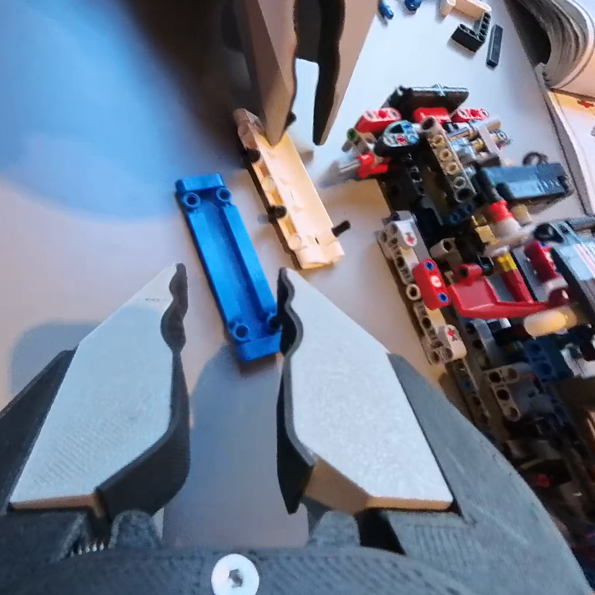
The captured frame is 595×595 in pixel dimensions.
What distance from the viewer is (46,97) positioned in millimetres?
172

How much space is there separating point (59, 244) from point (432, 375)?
0.181 metres

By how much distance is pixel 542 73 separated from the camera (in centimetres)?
34.5

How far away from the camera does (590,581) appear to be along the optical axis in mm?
158

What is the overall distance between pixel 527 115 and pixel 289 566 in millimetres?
358

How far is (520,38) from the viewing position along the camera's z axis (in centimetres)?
36.2

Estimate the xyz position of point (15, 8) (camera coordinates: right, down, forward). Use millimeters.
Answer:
(-144, -147, 182)

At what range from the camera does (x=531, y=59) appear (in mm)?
357

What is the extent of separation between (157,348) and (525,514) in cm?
7.6

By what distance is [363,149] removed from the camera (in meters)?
0.217

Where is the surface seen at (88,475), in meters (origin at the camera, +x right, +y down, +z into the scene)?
(-0.036, 0.030, 0.060)

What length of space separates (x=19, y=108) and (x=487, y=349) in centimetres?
24.8

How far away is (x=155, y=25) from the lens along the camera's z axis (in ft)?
0.705

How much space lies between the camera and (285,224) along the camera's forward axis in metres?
0.196

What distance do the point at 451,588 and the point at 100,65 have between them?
0.790 feet

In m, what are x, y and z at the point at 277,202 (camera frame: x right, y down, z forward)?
(-0.013, -0.047, 0.198)

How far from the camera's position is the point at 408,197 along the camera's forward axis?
222 millimetres
